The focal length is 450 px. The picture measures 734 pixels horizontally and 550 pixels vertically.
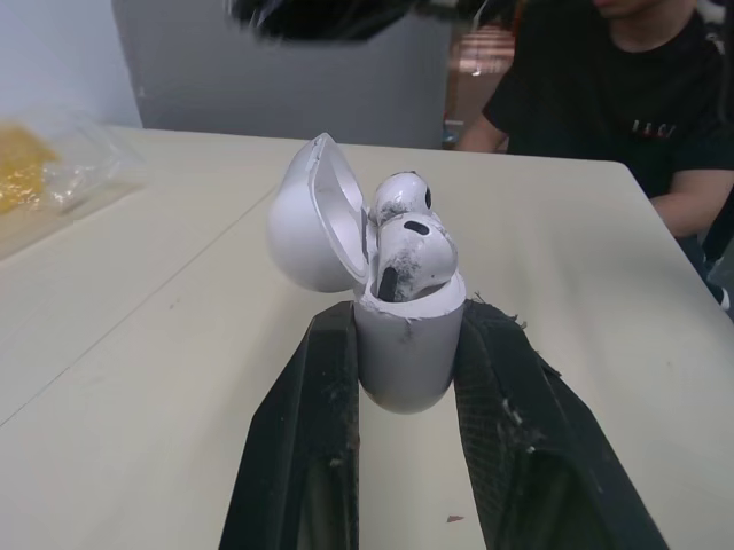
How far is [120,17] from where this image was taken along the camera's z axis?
0.732m

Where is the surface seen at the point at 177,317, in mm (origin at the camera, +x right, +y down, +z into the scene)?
(-129, 28, 305)

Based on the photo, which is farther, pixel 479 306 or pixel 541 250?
pixel 541 250

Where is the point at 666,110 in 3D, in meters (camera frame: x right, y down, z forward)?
(0.550, -0.305, 0.821)

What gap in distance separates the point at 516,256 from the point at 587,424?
317 millimetres

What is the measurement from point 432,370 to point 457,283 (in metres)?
0.016

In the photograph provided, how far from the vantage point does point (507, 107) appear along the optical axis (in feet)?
2.914

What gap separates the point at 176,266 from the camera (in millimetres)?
362

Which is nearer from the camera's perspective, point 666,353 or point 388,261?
point 388,261

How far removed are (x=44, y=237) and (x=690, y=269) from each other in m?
0.555

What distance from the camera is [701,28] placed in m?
0.784

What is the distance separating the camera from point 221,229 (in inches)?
16.33

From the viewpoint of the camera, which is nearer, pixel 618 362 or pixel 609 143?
pixel 618 362

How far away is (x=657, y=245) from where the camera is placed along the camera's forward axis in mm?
381

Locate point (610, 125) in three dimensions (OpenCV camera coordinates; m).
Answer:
(0.464, -0.289, 0.855)

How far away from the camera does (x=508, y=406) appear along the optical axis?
0.063 metres

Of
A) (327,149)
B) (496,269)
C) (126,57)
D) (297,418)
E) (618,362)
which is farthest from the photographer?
(126,57)

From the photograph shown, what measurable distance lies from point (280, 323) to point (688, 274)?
30.9 centimetres

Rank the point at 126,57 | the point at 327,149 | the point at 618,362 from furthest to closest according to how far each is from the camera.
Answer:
the point at 126,57 > the point at 618,362 > the point at 327,149

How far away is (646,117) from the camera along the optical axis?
834 millimetres

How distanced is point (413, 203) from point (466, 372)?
0.105 feet

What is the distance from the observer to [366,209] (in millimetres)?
91

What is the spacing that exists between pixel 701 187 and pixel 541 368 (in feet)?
3.254
